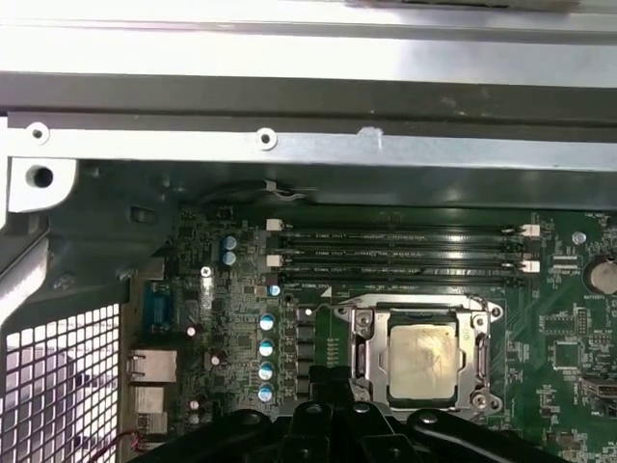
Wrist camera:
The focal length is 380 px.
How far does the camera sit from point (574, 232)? roughly 23.4 cm
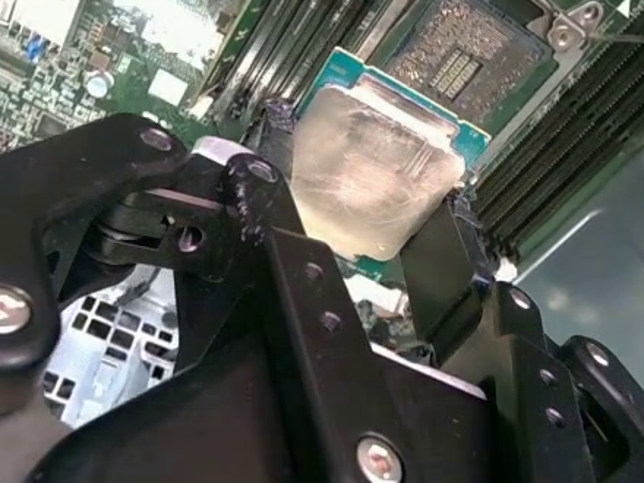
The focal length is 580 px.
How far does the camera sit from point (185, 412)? roughly 6.5 cm
